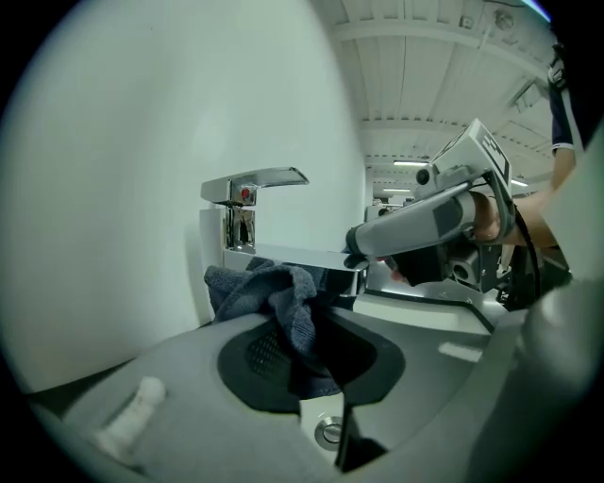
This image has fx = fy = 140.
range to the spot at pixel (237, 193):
11.9 centimetres
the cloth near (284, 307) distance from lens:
8.7 centimetres
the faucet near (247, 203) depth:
13.1 centimetres
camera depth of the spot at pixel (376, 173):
400.8 centimetres
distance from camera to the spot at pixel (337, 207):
82.1 centimetres
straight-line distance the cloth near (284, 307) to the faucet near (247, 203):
10.0 centimetres
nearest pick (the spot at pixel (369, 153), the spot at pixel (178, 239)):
The spot at pixel (178, 239)
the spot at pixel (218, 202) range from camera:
11.6 centimetres
